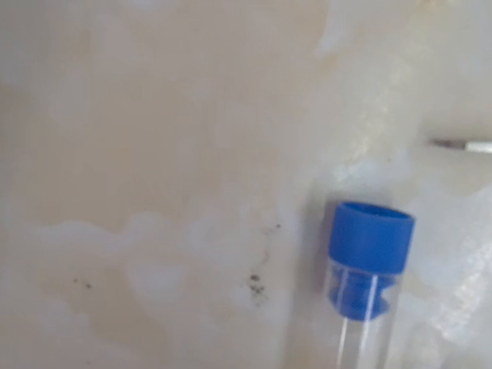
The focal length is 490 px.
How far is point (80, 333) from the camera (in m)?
0.110
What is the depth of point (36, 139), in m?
0.100
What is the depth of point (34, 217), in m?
0.104
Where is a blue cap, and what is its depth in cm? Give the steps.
Location: (370, 242)
Opposite edges: (331, 230), (409, 247)
Apparent size = √((409 - 331)² + (247 - 230)²) = 80 px
Physical size ≈ 1.5 cm
Depth = focal length · physical size / apparent size = 490 · 1.5 / 80 = 9.2 cm
